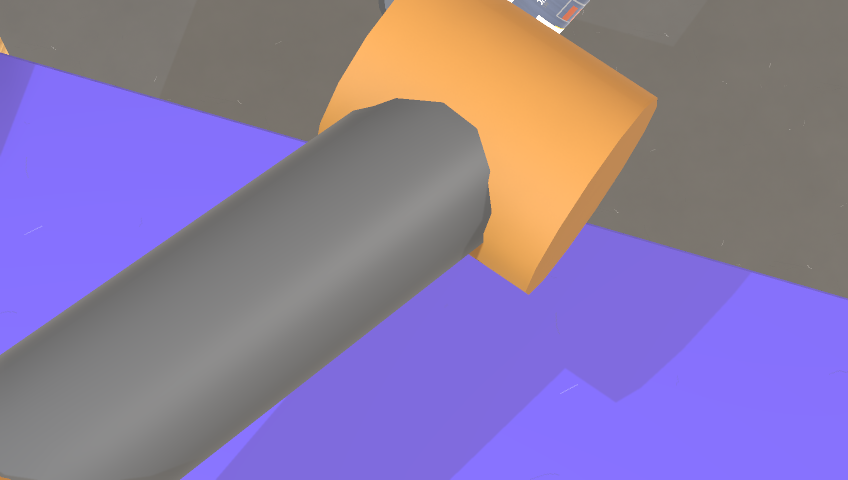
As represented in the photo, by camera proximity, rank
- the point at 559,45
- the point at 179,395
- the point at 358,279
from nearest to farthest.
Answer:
the point at 179,395
the point at 358,279
the point at 559,45

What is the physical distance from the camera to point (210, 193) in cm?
134.5

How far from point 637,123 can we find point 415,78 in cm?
9.9

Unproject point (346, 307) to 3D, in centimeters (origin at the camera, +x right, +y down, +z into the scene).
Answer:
(-3.1, 2.7, 76.6)

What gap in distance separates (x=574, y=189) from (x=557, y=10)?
31.0 centimetres

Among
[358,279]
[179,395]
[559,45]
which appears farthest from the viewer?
[559,45]

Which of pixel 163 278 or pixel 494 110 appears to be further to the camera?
pixel 494 110

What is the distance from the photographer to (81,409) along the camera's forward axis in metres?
0.697

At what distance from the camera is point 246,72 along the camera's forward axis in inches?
79.50

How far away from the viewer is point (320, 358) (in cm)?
76.8

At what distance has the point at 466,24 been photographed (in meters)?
0.819

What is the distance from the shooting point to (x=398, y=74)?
0.812 metres

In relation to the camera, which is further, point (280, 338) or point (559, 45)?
point (559, 45)

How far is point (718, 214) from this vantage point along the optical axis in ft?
6.514

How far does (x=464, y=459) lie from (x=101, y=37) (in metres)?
0.895

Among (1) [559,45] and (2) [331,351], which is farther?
(1) [559,45]

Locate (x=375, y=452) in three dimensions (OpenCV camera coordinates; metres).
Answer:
(-0.033, 0.143, 1.296)

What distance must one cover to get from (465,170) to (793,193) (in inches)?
49.15

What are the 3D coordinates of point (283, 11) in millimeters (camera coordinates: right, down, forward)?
(-149, -243, 2040)

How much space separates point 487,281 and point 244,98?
740 millimetres

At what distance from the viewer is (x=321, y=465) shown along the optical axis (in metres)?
1.293

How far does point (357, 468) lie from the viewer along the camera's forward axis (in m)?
1.292

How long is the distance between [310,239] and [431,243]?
0.059 meters
